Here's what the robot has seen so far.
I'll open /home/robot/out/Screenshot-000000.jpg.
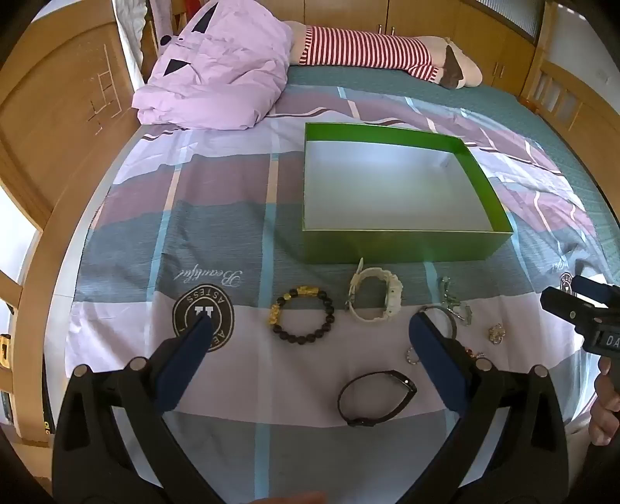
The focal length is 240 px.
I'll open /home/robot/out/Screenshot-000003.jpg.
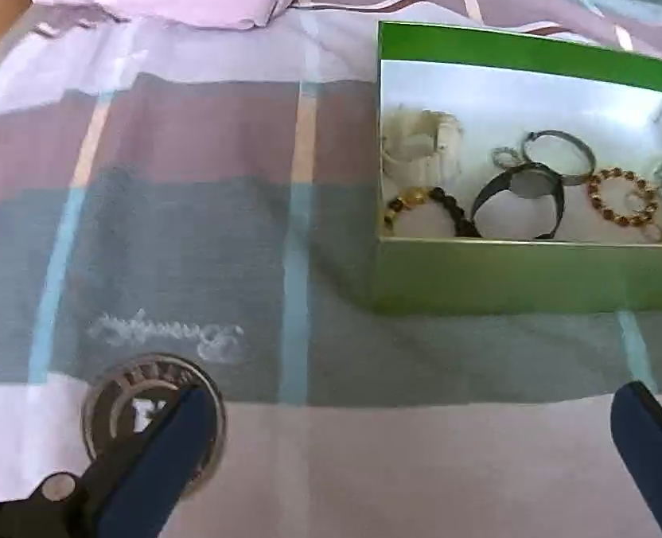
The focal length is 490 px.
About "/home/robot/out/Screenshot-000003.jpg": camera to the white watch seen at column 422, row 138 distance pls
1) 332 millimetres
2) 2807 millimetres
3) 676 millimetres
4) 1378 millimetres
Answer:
1
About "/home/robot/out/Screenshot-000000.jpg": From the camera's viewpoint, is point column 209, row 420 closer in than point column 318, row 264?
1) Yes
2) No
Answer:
1
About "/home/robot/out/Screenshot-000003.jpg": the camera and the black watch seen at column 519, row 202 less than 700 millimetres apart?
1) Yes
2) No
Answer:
1
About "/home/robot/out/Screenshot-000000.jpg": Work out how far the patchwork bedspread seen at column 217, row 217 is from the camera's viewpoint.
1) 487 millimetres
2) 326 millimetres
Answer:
2
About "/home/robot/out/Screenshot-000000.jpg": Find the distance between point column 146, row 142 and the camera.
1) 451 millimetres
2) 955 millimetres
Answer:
1
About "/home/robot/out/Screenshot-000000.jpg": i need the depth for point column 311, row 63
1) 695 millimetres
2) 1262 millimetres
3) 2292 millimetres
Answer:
1
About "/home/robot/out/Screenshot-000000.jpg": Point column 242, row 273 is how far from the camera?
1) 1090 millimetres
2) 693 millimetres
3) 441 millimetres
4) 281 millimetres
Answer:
4
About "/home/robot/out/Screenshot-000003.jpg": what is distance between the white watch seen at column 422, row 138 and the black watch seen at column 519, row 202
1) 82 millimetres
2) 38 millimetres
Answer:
1
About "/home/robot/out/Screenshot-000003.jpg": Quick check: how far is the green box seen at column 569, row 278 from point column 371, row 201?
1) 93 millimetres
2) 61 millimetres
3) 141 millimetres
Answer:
3
